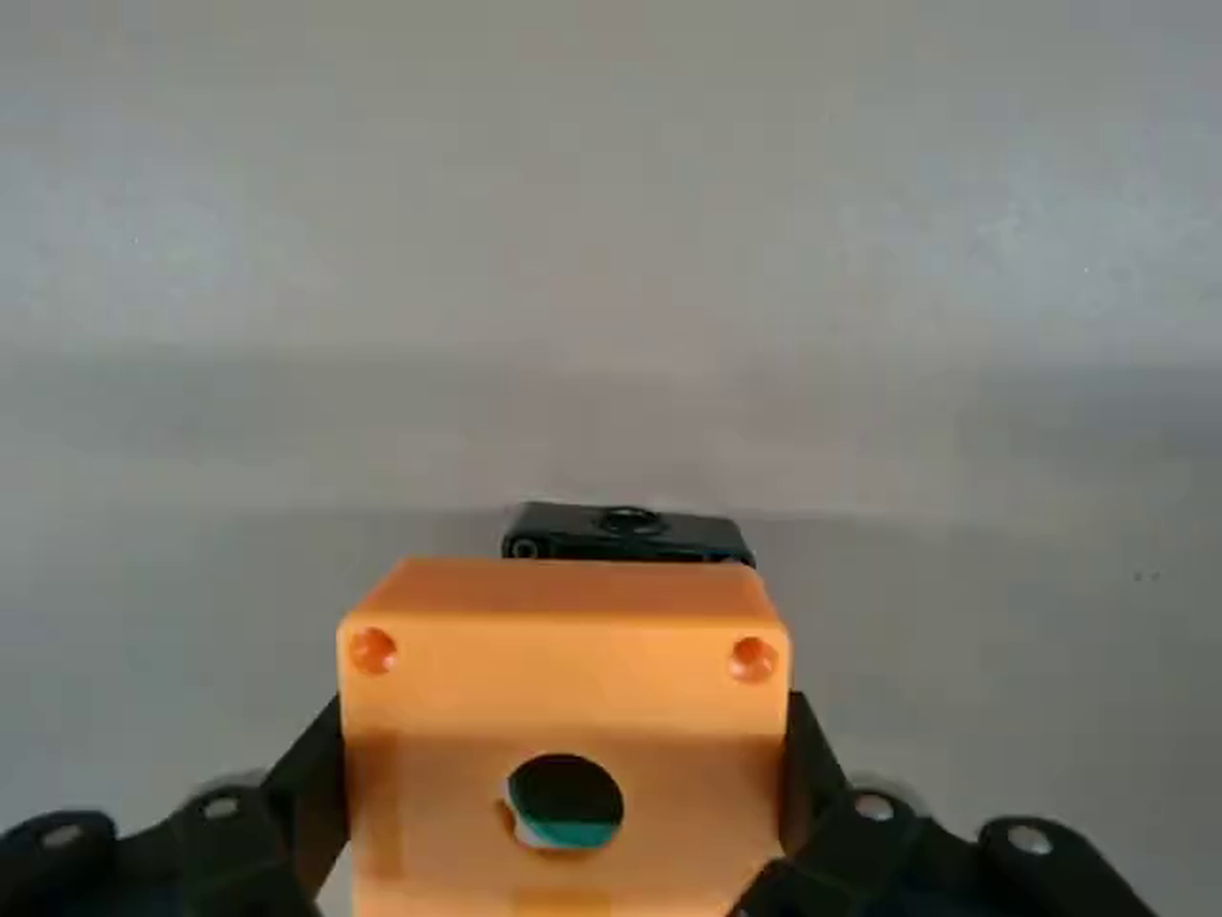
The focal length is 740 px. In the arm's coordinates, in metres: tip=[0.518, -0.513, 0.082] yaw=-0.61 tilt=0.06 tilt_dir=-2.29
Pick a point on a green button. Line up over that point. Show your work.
Green button: at (566, 830)
Going straight down, the gripper lands at: (575, 709)
Offset right in the image ≈ 0.000 m
Offset up in the image ≈ -0.007 m
Image right, in the arm's axes = (cos(yaw), sin(yaw)) = (cos(-0.61), sin(-0.61)) = (0.820, -0.573)
Image up, in the arm's axes = (-sin(yaw), cos(yaw)) = (0.573, 0.820)
Move = offset right * image right + offset up * image up = 0.000 * (0.820, -0.573) + (-0.007) * (0.573, 0.820) = (-0.004, -0.006) m
New position = tip + move = (0.518, -0.513) + (-0.004, -0.006) = (0.514, -0.519) m
Length of the move = sqrt((-0.004)^2 + (-0.006)^2) = 0.007 m
Lined up before the move (within 0.02 m)? 0.007 < 0.02, so yes
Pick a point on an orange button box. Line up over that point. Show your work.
Orange button box: at (566, 736)
Going straight down, the gripper lands at: (575, 709)
Offset right in the image ≈ 0.001 m
Offset up in the image ≈ 0.011 m (as if seen from straight overhead; perspective puts the point's pixel below the landing spot)
Image right, in the arm's axes = (cos(yaw), sin(yaw)) = (cos(-0.61), sin(-0.61)) = (0.820, -0.573)
Image up, in the arm's axes = (-sin(yaw), cos(yaw)) = (0.573, 0.820)
Move = offset right * image right + offset up * image up = 0.001 * (0.820, -0.573) + 0.011 * (0.573, 0.820) = (0.007, 0.008) m
New position = tip + move = (0.518, -0.513) + (0.007, 0.008) = (0.525, -0.505) m
Length of the move = sqrt(0.007^2 + 0.008^2) = 0.011 m
Lined up before the move (within 0.02 m)? 0.011 < 0.02, so yes
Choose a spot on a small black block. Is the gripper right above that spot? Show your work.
Small black block: at (629, 535)
Going straight down, the gripper lands at: (575, 709)
Offset right in the image ≈ 0.012 m
Offset up in the image ≈ 0.022 m
Image right, in the arm's axes = (cos(yaw), sin(yaw)) = (cos(-0.61), sin(-0.61)) = (0.820, -0.573)
Image up, in the arm's axes = (-sin(yaw), cos(yaw)) = (0.573, 0.820)
Move = offset right * image right + offset up * image up = 0.012 * (0.820, -0.573) + 0.022 * (0.573, 0.820) = (0.022, 0.011) m
New position = tip + move = (0.518, -0.513) + (0.022, 0.011) = (0.540, -0.502) m
Length of the move = sqrt(0.022^2 + 0.011^2) = 0.025 m
Lined up (within 0.02 m)? 0.025 >= 0.02, so no
